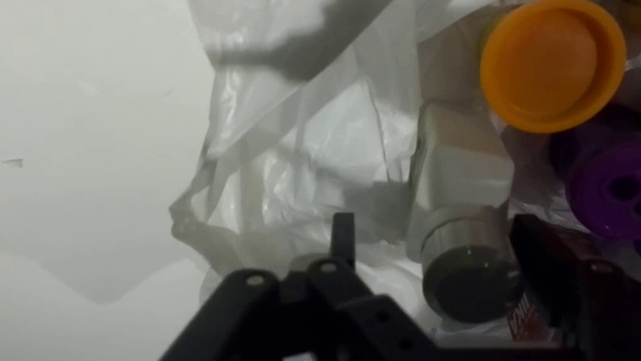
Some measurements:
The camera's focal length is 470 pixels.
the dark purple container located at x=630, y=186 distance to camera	7.1 inches.
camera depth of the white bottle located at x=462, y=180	6.3 inches.
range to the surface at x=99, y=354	14.8 inches.
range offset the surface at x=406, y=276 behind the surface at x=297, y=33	3.2 inches.
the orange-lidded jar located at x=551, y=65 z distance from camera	6.6 inches.
